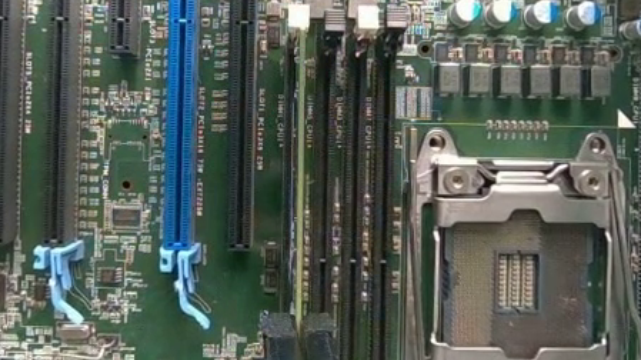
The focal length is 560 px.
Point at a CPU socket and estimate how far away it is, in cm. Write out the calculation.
Pixel: (523, 320)
Opposite edges: (434, 278), (625, 282)
Apparent span = √((625 − 434)² + (282 − 278)²) = 191 px
Real span ≈ 6.7 cm
Depth = focal length × real span ÷ apparent span = 560 × 6.7 ÷ 191 = 19.6 cm
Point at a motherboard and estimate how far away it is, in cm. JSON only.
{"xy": [187, 106], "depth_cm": 18.8}
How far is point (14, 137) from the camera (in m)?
0.192
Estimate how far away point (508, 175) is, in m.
0.190
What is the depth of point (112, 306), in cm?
19.4
